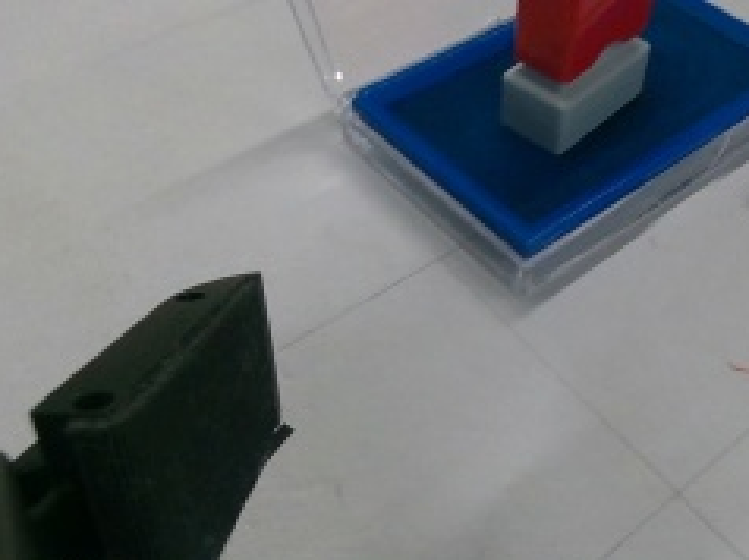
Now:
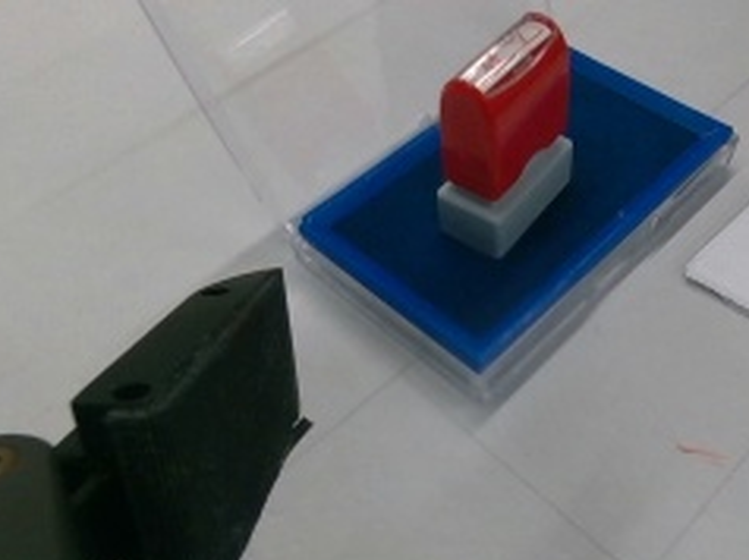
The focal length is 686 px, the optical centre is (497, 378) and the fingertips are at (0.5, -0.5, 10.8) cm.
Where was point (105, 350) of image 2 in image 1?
[135, 206]
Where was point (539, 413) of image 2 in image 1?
[584, 315]
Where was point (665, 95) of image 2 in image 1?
out of view
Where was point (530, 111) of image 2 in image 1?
[611, 3]
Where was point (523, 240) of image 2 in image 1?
[586, 142]
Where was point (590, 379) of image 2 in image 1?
[641, 288]
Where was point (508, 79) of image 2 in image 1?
out of view
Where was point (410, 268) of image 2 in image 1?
[465, 153]
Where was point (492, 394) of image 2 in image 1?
[536, 290]
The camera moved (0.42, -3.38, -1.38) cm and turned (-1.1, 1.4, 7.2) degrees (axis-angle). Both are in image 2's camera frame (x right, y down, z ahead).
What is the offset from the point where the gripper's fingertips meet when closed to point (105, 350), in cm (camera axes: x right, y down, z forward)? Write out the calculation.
In image 1: (135, 206)
Lens distortion: small
With the camera's turn undone = (135, 206) rotated by (1.1, -1.4, -7.2) degrees = (92, 238)
Shift in y = 238 - 350 = -112 px
Pixels from centre = 238 - 378 = -140 px
Depth = (focal length * move down - pixels from centre * move ahead) / shift = (686 * (-3.38) - (-140) * (-1.38)) / (-112) = (-2318.68 - 193.2) / (-112) = -2511.88 / (-112) = 22.4 cm
Right of the camera = (x - centre x) * depth / focal length = (105 - 497) * 22.4 / 686 = -12.8 cm
Down from the camera = (y - centre y) * depth / focal length = (350 - 378) * 22.4 / 686 = -0.9 cm
From the fingertips = (right, down, depth) - fingertips = (-12.8, -0.9, 22.4) - (0.5, -0.5, 10.8) = (-13.3, -0.4, 11.6) cm
Between the fingers? no
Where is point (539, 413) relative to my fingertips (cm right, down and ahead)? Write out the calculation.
In image 1: (584, 315)
Lens distortion: small
With the camera's turn undone = (584, 315) rotated by (1.1, -1.4, -7.2) degrees = (558, 293)
Shift in y = 293 - 413 = -120 px
Pixels from centre = 293 - 378 = -85 px
Depth = (focal length * move down - pixels from centre * move ahead) / shift = (686 * (-3.38) - (-85) * (-1.38)) / (-120) = (-2318.68 - 117.3) / (-120) = -2435.98 / (-120) = 20.3 cm
Right of the camera = (x - centre x) * depth / focal length = (539 - 497) * 20.3 / 686 = 1.2 cm
Down from the camera = (y - centre y) * depth / focal length = (413 - 378) * 20.3 / 686 = 1.0 cm
From the fingertips = (right, down, depth) - fingertips = (1.2, 1.0, 20.3) - (0.5, -0.5, 10.8) = (0.7, 1.5, 9.5) cm
Between the fingers? no
